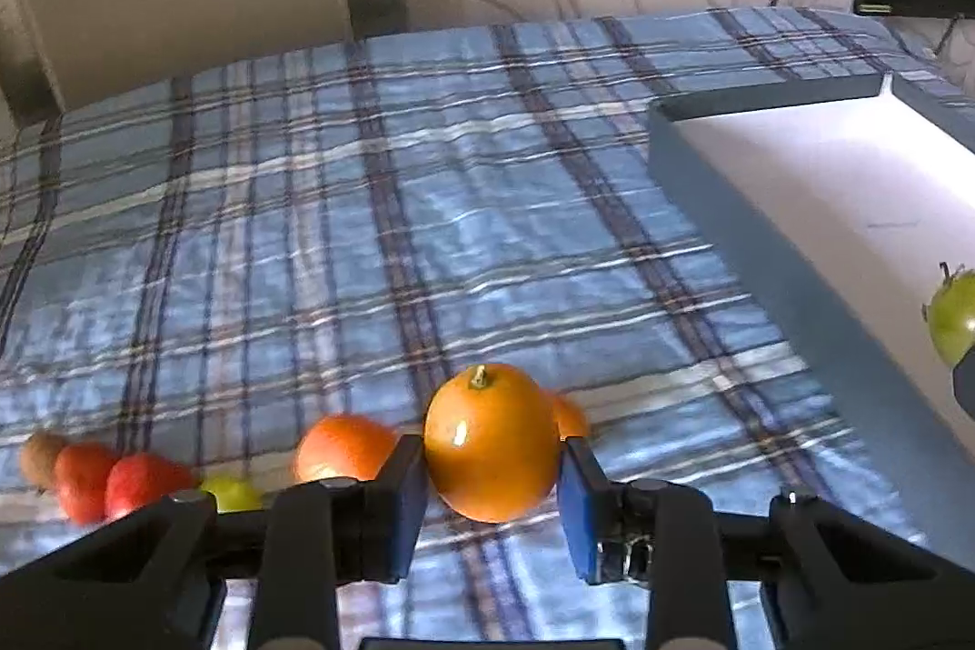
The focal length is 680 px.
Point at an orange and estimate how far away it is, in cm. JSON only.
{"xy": [492, 444], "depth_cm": 13.0}
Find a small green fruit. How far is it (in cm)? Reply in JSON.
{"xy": [972, 308], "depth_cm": 12.7}
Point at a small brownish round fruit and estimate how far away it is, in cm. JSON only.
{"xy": [38, 455], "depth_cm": 21.5}
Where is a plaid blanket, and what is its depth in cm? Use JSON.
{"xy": [200, 267], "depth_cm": 32.2}
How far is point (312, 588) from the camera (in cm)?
7.5
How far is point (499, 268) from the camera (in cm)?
30.1
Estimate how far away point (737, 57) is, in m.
0.456
